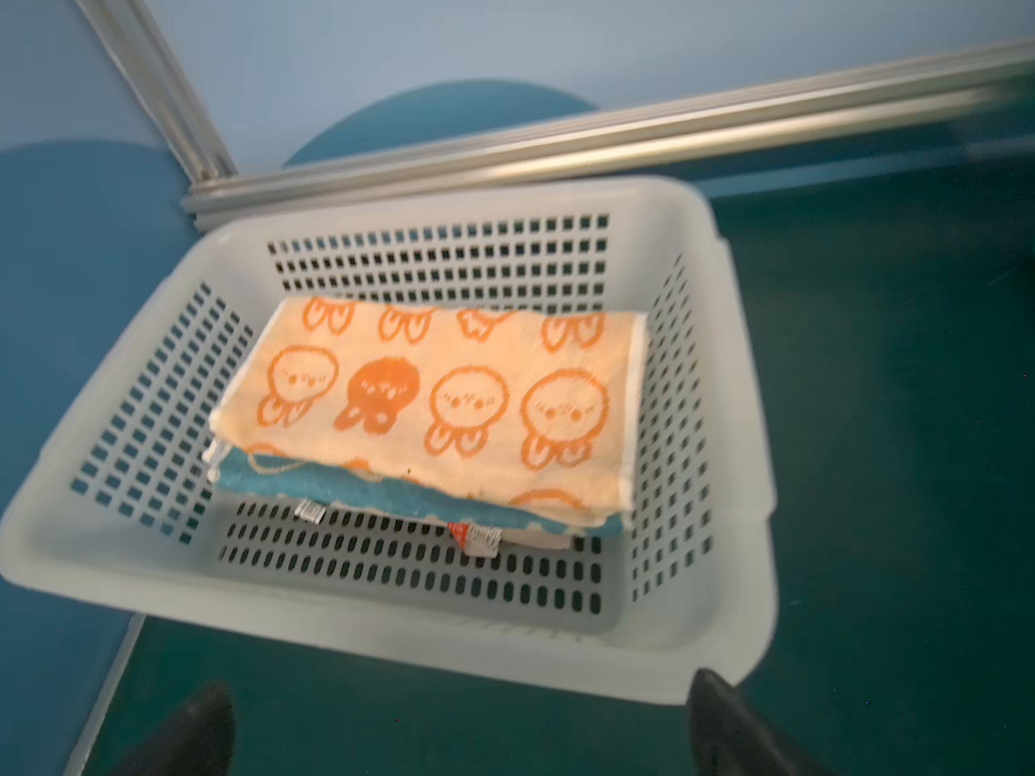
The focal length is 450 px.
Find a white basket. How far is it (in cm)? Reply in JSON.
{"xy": [609, 616], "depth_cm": 22.8}
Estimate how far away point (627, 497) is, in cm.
20.9
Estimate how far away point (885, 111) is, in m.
0.317
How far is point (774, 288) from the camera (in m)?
0.326
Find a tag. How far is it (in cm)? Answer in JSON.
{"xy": [309, 510], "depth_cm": 26.1}
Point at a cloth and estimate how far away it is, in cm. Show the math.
Location: (484, 406)
Opposite edges: (228, 388), (636, 422)
Size in the image = sqrt((636 - 228)^2 + (422 - 388)^2) = 409 px
Physical size: about 24.0 cm
Depth = focal length * physical size / size in the image = 450 * 24.0 / 409 = 26.4 cm
